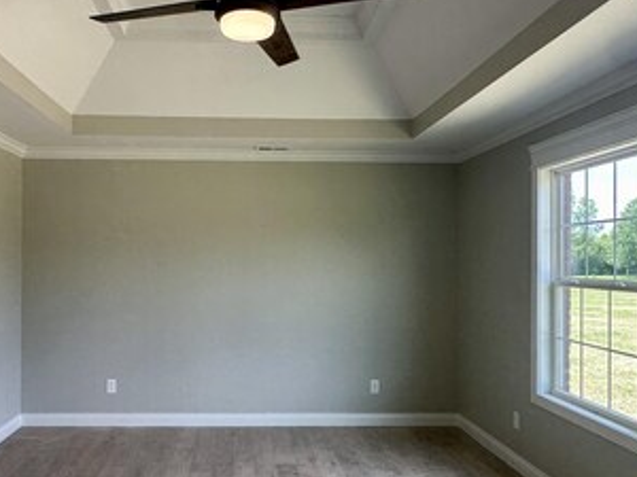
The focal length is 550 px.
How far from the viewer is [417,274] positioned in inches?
202

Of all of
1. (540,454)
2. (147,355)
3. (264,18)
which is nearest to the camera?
(264,18)

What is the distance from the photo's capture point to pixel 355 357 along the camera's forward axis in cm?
501

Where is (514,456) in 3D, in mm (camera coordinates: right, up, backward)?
(1363, -1561, -4117)

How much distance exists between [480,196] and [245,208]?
1.99 meters

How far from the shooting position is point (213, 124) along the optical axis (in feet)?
14.2

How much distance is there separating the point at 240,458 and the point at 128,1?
10.7 ft

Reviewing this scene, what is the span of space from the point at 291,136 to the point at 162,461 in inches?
105

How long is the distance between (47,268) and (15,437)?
1424 millimetres

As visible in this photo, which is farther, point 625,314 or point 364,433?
point 364,433

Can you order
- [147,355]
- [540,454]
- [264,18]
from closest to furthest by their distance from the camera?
1. [264,18]
2. [540,454]
3. [147,355]

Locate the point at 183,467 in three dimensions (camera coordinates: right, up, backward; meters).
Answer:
(-0.98, -1.64, -3.84)

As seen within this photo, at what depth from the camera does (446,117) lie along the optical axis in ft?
12.8

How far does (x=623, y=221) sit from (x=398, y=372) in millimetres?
2409

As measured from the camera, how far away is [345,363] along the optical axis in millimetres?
4986

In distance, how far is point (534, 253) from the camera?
155 inches

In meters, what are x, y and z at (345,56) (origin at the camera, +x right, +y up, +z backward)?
(0.16, 1.34, -4.11)

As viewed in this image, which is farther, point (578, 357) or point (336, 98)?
point (336, 98)

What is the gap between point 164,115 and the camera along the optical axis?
14.0ft

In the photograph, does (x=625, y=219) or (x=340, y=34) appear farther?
(x=340, y=34)

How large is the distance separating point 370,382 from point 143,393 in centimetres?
202

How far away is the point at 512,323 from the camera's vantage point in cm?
424

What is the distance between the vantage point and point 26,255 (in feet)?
15.1
